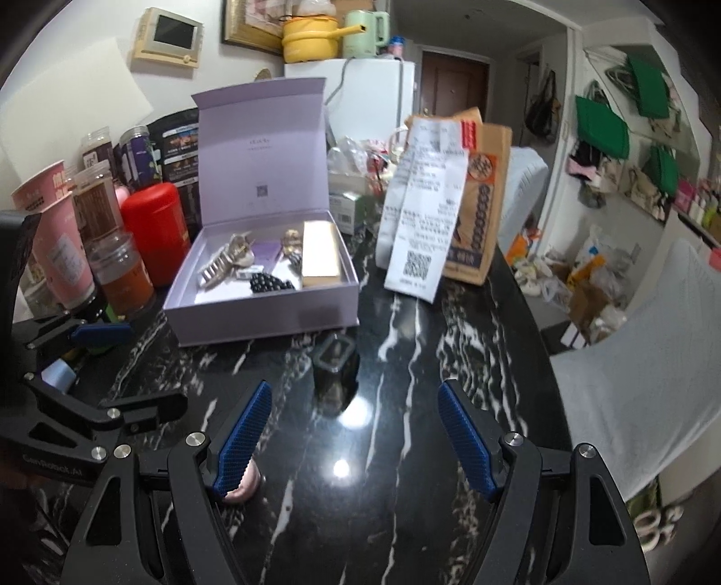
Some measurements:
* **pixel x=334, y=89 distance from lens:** 80.8 centimetres.
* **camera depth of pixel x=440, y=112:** 293.0 centimetres.
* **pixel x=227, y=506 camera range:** 16.1 centimetres.
